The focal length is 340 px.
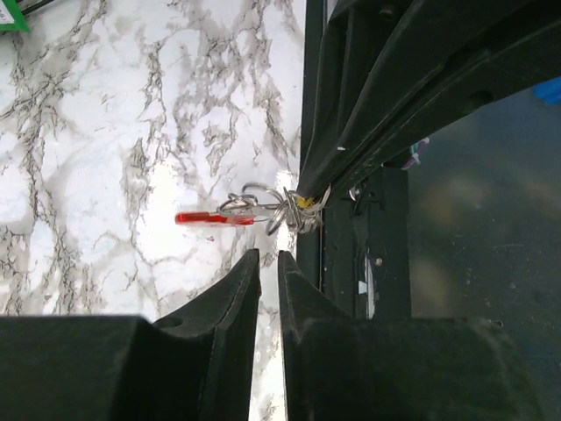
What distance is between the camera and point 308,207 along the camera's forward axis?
0.17 meters

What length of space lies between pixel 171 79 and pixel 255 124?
0.13 metres

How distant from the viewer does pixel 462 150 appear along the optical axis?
540mm

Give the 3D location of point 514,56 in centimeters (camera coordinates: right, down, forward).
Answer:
(6.3, -4.3, 9.2)

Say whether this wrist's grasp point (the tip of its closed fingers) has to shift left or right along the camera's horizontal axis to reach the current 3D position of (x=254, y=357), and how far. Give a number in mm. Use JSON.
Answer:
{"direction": "left", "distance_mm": 27}

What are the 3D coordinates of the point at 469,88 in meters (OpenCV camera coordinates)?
(0.058, -0.039, 0.106)

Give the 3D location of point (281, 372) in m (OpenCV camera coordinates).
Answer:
(-0.001, 0.186, 0.403)

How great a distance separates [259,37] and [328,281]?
362 mm

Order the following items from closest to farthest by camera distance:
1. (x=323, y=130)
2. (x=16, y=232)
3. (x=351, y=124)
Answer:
1. (x=351, y=124)
2. (x=323, y=130)
3. (x=16, y=232)

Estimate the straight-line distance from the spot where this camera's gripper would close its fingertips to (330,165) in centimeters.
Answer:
4.8

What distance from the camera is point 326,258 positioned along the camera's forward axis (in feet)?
1.48

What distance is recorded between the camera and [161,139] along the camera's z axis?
432mm

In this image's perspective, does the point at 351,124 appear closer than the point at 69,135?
Yes

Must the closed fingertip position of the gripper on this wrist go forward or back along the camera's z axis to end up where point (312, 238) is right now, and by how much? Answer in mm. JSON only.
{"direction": "forward", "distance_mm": 302}

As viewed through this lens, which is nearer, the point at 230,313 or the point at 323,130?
the point at 230,313

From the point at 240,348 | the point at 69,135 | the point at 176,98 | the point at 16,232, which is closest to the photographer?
the point at 240,348

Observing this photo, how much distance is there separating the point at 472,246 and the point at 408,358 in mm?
544

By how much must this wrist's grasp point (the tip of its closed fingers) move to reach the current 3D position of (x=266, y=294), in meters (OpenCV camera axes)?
(-0.014, 0.078, 0.270)

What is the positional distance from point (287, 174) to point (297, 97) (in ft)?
0.39

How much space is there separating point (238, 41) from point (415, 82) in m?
0.45

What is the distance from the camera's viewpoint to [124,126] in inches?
16.72

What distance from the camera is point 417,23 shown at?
0.299 feet

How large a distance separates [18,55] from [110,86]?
0.355 feet

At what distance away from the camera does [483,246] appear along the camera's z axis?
50.9cm

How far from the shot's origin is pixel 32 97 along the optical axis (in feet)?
1.33

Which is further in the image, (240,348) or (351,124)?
(351,124)

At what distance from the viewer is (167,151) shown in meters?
0.43
